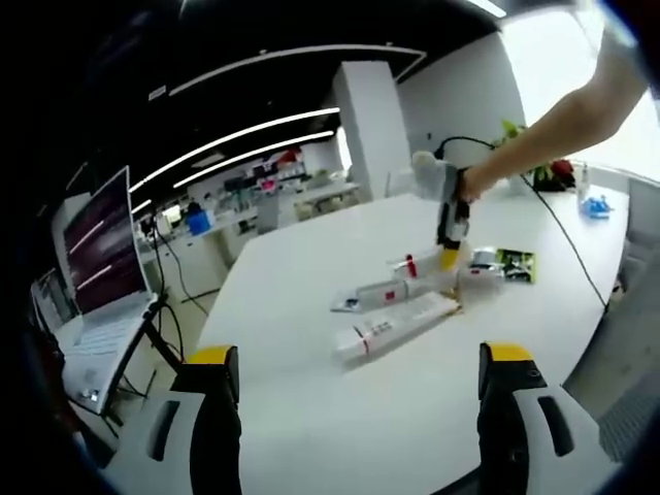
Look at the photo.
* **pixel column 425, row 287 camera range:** 35.5 centimetres
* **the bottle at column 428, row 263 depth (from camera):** 37.1 centimetres
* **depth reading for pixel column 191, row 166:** 412.9 centimetres
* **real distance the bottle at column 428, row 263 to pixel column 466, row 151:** 266.1 centimetres
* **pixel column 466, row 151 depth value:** 227.1 centimetres
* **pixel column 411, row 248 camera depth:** 53.1 centimetres
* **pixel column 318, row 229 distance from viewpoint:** 89.8 centimetres
